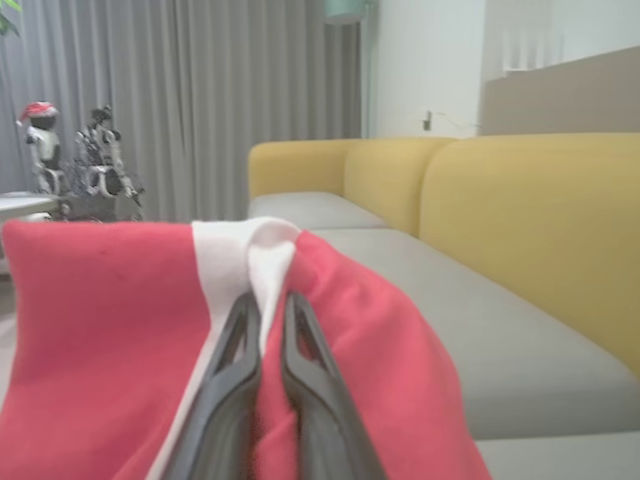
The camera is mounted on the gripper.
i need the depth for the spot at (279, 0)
Close to 3.53 metres.
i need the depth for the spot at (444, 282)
Close to 1.02 metres.
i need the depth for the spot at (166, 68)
Close to 3.48 metres.
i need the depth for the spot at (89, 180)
Close to 3.12 metres.
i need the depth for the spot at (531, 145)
Close to 1.14 metres.
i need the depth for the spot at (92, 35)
Close to 3.34 metres.
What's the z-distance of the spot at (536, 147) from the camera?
1.11 metres or so.
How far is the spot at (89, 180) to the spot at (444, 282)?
About 2.95 metres apart.
